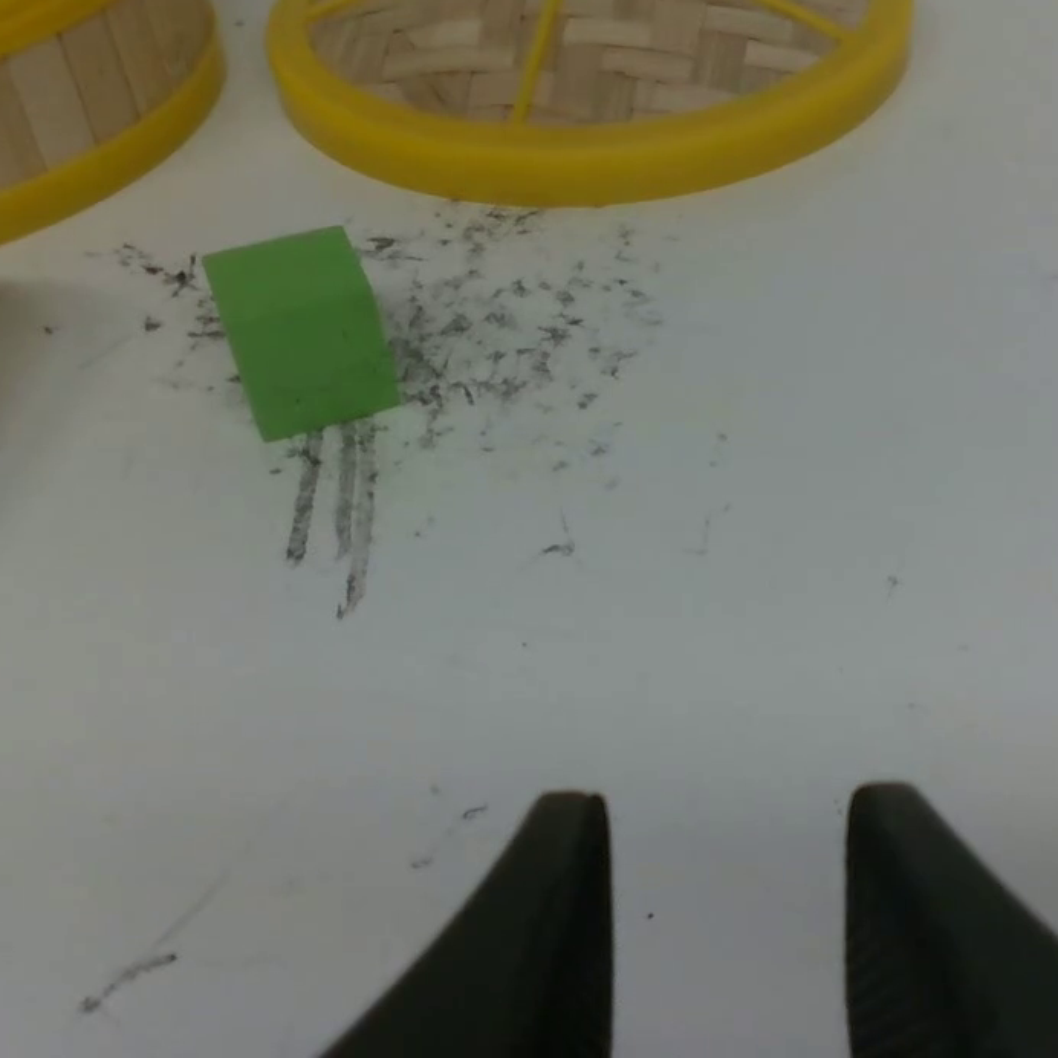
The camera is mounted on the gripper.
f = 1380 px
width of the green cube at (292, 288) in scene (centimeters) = 3
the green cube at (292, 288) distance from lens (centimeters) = 33
